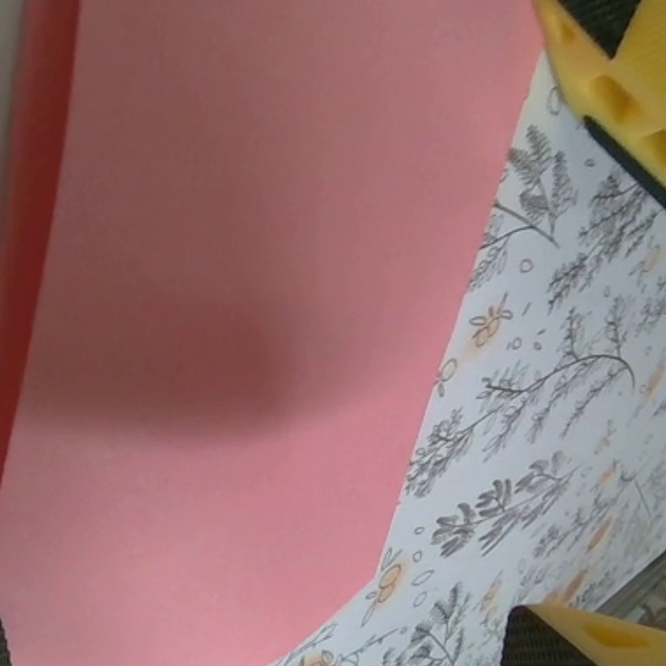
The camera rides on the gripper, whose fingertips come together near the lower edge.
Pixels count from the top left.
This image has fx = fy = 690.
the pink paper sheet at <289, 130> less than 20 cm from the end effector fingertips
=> Yes.
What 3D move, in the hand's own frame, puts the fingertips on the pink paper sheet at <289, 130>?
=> Right: 0.4 cm / up: 6.3 cm / forward: 2.7 cm.
